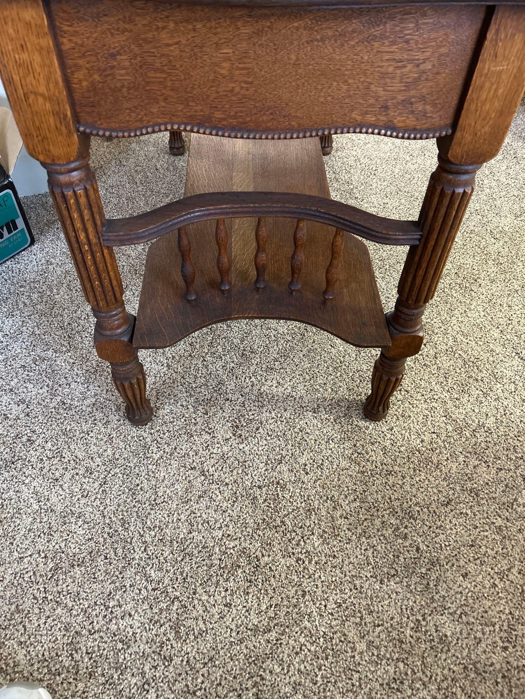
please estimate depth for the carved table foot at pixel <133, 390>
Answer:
1.43 m or so.
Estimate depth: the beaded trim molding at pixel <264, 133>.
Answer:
Maybe 1.08 m.
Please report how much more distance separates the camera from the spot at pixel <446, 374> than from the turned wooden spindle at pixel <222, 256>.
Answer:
It's 0.31 m deeper.
